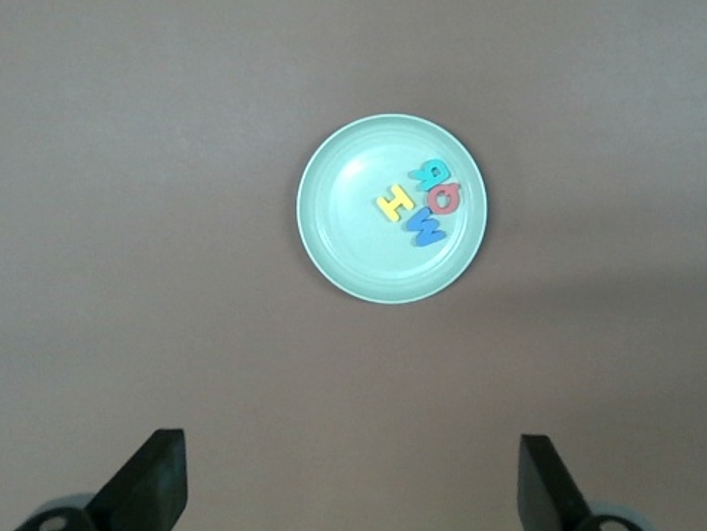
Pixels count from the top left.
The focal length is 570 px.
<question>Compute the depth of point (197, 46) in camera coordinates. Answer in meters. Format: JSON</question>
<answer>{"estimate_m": 0.598}</answer>
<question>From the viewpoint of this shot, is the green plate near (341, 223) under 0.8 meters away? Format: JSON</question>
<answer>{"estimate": true}</answer>
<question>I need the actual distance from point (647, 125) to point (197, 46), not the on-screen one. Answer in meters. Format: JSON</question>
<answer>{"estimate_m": 0.487}</answer>
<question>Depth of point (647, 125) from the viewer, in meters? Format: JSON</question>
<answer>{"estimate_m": 0.584}</answer>
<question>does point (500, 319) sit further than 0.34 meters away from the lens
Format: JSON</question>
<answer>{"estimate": true}</answer>
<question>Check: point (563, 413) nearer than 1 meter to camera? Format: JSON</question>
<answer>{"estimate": true}</answer>
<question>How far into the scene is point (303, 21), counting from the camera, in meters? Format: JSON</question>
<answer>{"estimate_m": 0.587}</answer>
